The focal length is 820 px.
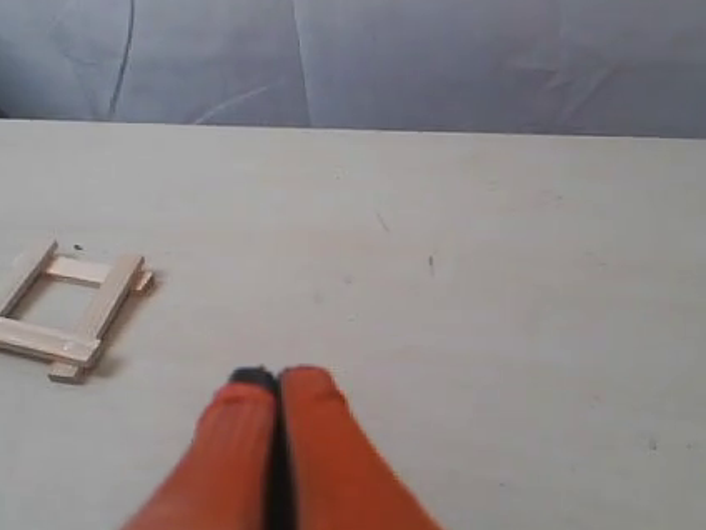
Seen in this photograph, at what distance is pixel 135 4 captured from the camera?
32.72 inches

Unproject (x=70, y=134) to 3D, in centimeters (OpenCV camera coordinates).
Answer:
(-27.0, -12.5, 76.1)

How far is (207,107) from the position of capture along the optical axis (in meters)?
0.893

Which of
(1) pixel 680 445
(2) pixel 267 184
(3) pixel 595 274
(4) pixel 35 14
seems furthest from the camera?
(4) pixel 35 14

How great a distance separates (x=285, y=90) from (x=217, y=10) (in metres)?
0.108

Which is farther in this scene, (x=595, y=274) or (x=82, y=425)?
(x=595, y=274)

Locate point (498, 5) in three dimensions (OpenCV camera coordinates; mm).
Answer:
(130, -232, 737)

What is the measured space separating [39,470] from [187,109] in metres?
0.537

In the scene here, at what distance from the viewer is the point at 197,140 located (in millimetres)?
730

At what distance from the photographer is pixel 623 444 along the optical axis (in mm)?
441

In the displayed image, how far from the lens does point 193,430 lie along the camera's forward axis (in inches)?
18.24

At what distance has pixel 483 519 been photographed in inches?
16.16

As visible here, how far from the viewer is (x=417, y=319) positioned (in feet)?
1.718

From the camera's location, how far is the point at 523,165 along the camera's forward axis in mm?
656

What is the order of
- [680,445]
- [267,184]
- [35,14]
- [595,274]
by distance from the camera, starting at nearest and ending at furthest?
1. [680,445]
2. [595,274]
3. [267,184]
4. [35,14]

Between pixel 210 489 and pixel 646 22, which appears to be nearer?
pixel 210 489

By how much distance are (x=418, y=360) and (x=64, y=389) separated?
215 millimetres

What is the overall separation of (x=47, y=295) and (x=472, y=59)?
0.444 meters

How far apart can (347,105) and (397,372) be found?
42.2cm

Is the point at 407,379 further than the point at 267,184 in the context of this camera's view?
No

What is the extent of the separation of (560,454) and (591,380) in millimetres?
57

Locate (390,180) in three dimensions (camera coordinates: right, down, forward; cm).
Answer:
(3.0, -6.7, 65.3)

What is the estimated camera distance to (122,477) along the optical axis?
44.2 centimetres
